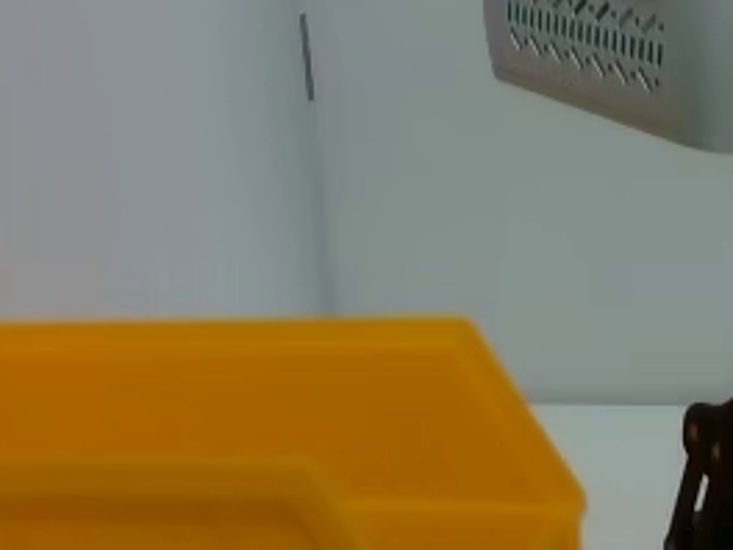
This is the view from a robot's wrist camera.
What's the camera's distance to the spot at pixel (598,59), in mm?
399 mm.
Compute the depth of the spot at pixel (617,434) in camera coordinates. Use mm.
801 mm.
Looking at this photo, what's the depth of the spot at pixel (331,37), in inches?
33.6 in.
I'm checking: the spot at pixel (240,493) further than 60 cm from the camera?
No.
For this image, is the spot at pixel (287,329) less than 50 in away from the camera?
Yes.
